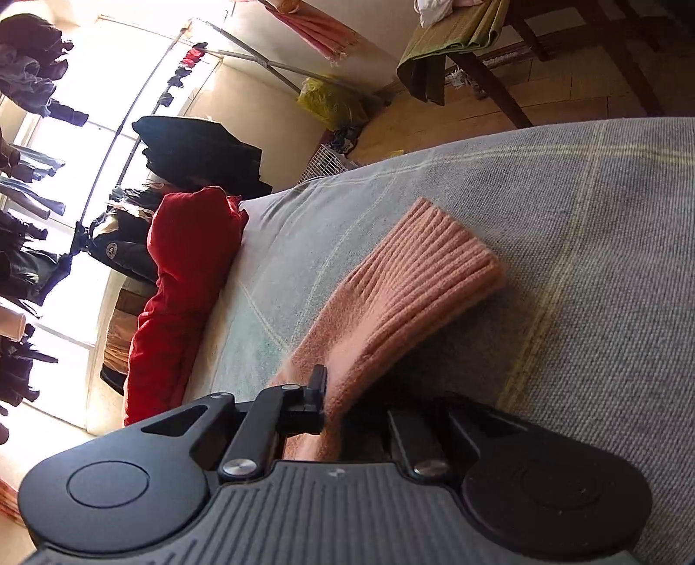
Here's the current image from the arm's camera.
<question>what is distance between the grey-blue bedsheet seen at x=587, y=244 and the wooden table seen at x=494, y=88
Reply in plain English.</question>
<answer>About 31.0 in apart.</answer>
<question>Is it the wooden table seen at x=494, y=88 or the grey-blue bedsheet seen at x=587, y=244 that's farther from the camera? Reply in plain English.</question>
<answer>The wooden table is more distant.</answer>
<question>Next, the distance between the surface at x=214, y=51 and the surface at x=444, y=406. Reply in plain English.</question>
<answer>That's roughly 92.5 in.</answer>
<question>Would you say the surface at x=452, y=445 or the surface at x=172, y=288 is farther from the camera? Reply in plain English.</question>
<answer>The farther one is the surface at x=172, y=288.</answer>
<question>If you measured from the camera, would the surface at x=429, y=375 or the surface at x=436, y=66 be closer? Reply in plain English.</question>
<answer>The surface at x=429, y=375 is nearer.</answer>
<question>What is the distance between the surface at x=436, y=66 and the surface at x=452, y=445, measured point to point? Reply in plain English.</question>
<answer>33.7 in</answer>
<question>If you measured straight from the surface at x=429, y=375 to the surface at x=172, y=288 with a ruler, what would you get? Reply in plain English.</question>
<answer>Best guess: 21.5 in.</answer>
